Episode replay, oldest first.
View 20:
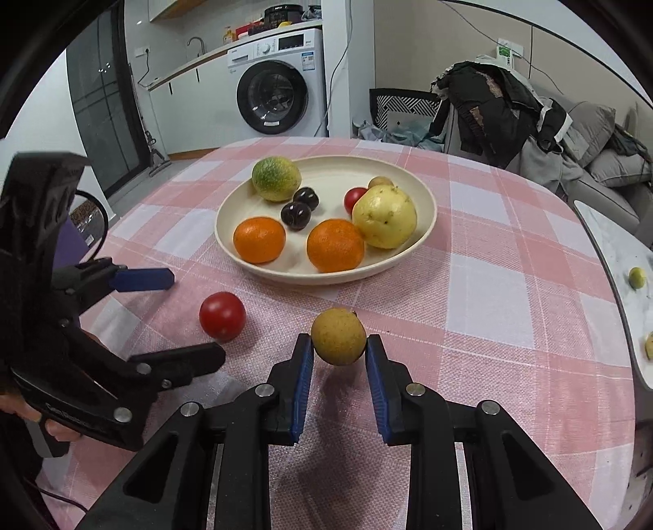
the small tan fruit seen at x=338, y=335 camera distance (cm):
10.6
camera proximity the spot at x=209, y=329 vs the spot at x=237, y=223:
spot at x=209, y=329
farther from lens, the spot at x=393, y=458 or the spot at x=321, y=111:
spot at x=321, y=111
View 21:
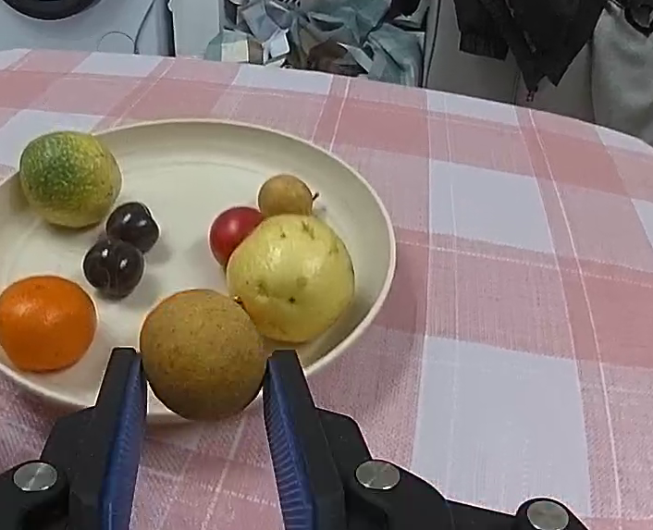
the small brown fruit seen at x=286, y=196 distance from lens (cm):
25.9
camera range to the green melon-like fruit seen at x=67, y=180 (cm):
23.4
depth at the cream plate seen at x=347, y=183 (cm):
27.4
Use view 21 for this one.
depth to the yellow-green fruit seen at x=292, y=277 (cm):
18.9
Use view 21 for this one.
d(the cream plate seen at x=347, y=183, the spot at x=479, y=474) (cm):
14.9
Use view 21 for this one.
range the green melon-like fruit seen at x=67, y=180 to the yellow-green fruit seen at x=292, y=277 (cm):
12.1
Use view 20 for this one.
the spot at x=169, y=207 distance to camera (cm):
27.8
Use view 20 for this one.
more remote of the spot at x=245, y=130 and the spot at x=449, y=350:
spot at x=245, y=130
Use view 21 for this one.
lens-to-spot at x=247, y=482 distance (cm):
17.7
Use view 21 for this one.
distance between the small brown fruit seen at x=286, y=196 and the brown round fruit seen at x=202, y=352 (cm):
16.5
